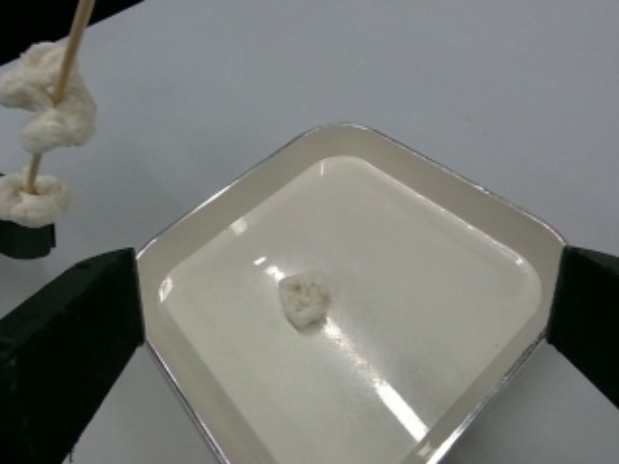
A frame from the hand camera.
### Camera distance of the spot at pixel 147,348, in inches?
The camera is 7.1in from the spot at pixel 147,348.

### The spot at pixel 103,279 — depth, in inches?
Close to 3.0in.

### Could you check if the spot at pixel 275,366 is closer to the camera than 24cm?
yes

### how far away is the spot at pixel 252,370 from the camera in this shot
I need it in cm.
Looks like 17.0cm.

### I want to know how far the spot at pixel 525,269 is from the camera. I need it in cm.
17.7cm.

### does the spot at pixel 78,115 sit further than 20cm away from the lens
no

